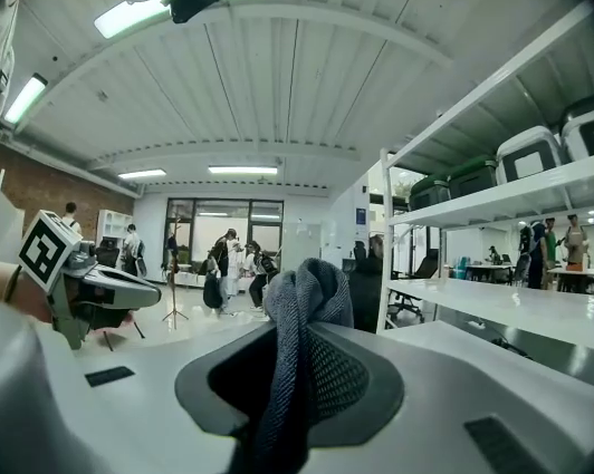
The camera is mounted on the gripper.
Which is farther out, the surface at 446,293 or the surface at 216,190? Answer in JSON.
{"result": "surface at 216,190"}
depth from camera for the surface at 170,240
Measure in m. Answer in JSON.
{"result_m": 2.05}
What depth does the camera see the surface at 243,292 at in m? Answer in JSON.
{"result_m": 4.05}
